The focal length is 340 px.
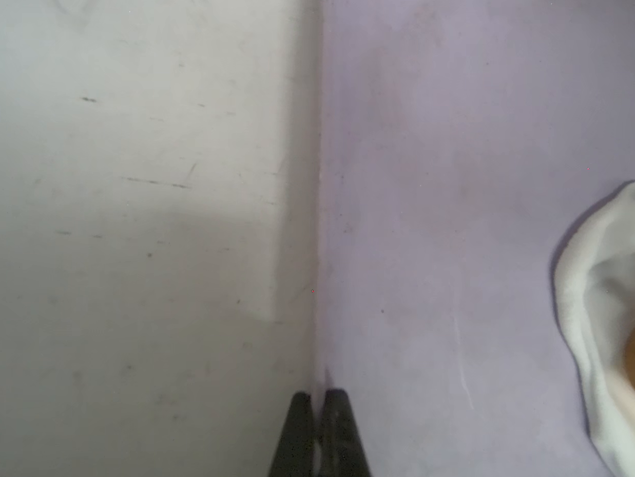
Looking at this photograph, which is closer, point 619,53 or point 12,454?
point 12,454

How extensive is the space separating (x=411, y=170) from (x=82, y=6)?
0.101 metres

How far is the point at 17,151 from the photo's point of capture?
0.278 ft

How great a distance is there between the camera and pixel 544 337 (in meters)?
0.112

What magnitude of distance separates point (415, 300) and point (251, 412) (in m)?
0.055

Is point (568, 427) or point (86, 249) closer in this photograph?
point (86, 249)

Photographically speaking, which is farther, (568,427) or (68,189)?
(568,427)

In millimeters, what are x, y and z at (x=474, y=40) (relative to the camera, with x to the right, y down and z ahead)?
(52, -61, 111)

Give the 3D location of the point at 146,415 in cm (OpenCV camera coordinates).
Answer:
(-4.5, 4.3, 9.3)

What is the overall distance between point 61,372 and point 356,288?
0.258 feet

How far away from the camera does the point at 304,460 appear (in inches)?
2.88

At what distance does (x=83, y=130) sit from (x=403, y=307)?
0.099m

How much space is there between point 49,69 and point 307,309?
0.299 ft

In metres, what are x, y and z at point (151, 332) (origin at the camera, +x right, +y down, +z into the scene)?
(-0.044, 0.023, 0.093)

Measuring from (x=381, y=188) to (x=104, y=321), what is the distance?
3.25 inches

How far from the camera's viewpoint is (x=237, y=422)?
99 mm

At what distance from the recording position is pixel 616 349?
0.114 m

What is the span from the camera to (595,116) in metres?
0.119

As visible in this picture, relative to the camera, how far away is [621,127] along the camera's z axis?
4.76 inches

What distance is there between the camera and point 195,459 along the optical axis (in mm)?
96

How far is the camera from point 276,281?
0.100 metres
